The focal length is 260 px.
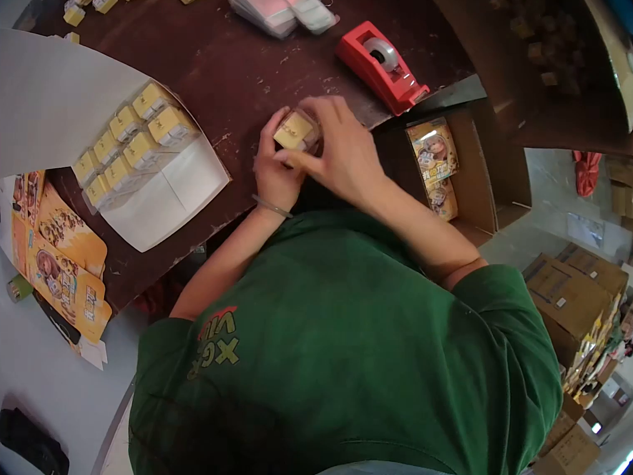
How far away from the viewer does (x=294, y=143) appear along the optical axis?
30.2 cm

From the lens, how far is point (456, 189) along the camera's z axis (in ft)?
2.612

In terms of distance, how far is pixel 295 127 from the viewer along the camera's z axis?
298mm

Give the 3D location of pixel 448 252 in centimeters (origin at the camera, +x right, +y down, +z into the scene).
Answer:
(18.0, 2.2, 31.3)

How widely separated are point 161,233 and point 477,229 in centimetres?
88.5

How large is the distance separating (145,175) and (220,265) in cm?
19.3

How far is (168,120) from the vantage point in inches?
10.61

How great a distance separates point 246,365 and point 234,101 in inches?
14.44

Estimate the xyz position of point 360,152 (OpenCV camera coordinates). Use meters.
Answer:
(0.050, -0.095, 0.272)

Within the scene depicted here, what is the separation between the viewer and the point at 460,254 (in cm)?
31.6

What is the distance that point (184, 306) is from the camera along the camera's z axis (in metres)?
0.328

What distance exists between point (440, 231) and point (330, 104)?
0.214m

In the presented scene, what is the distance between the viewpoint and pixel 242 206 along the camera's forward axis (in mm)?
410

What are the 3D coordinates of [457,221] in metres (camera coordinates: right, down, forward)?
(0.516, -0.056, 0.835)

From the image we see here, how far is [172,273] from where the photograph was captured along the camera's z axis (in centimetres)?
99.3

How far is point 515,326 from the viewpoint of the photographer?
0.176 m

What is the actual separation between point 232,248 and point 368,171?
0.215 m
